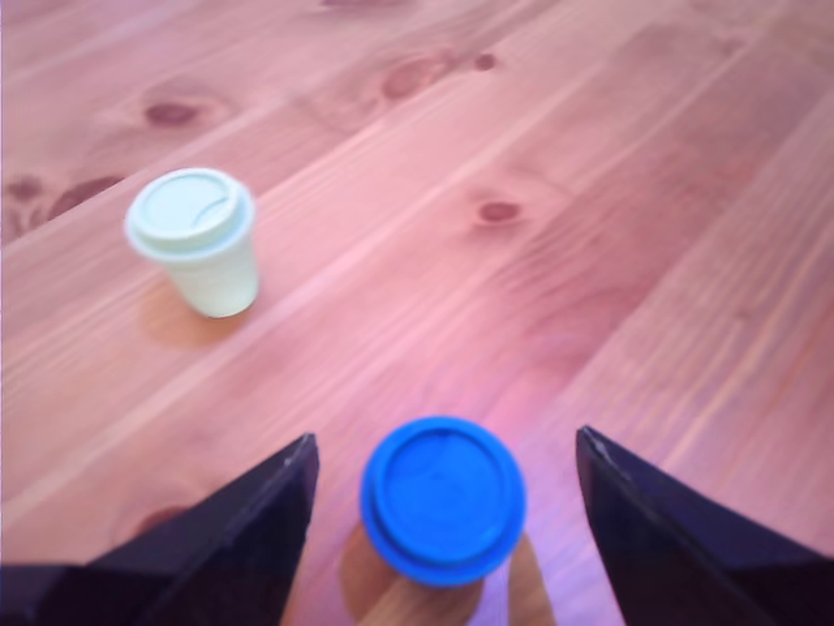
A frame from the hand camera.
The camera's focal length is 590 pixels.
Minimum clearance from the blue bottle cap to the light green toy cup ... 7.7 centimetres
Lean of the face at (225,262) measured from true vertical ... 14 degrees
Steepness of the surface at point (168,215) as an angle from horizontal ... 1 degree
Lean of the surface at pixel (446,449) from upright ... 87 degrees
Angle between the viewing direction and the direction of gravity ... 35 degrees
